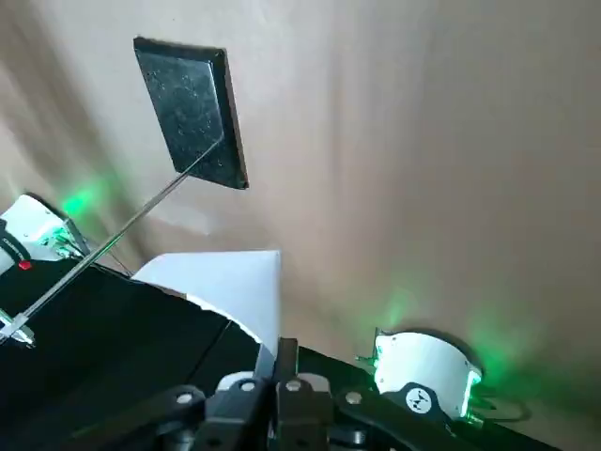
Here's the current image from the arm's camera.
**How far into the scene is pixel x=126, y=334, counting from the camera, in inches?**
39.1

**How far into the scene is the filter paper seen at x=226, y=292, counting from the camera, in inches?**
5.9

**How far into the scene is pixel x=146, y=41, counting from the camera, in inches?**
17.9

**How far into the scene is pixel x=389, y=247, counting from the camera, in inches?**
20.8

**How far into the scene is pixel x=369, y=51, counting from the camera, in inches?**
13.9

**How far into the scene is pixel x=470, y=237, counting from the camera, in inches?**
17.9

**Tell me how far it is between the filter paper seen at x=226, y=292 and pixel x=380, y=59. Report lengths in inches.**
11.8

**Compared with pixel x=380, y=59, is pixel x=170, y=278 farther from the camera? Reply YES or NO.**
NO

